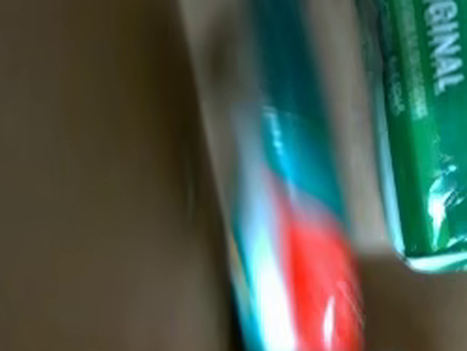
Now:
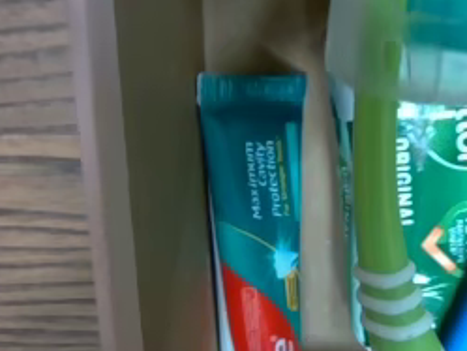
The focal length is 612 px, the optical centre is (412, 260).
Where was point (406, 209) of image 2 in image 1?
[451, 58]
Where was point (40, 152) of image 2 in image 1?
out of view
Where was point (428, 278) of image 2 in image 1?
out of view
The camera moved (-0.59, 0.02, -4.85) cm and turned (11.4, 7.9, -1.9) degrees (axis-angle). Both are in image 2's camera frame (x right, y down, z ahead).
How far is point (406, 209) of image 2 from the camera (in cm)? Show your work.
Match in image 1: (451, 58)
Lens distortion: small
Without the rotation = (451, 58) rotated by (-11.4, -7.9, 1.9) degrees = (371, 186)
Shift in x = 371 - 406 = -35 px
Pixels from centre = 371 - 412 = -41 px
Depth = (focal length * move right - pixels from centre * move ahead) / shift = (612 * (-0.59) - (-41) * (-4.85)) / (-35) = (-361.08 - 198.85) / (-35) = -559.93 / (-35) = 16.0 cm
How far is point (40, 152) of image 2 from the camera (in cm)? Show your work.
Match in image 1: out of view, so can't triangulate
Depth ≈ 16.5 cm
